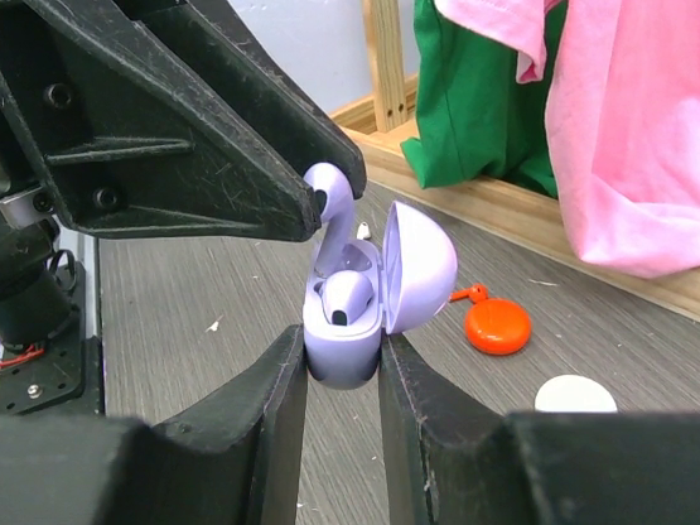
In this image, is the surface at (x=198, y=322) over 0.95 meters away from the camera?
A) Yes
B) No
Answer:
B
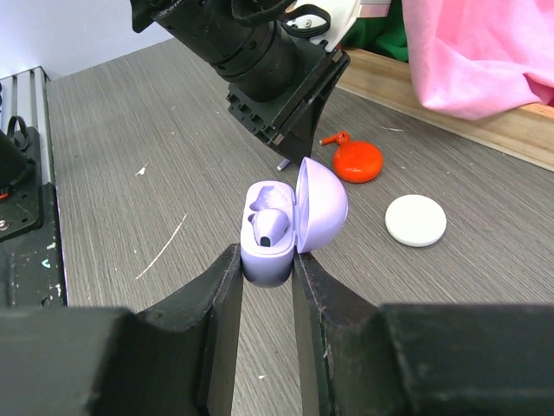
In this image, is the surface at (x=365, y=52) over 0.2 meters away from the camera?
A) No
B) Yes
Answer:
B
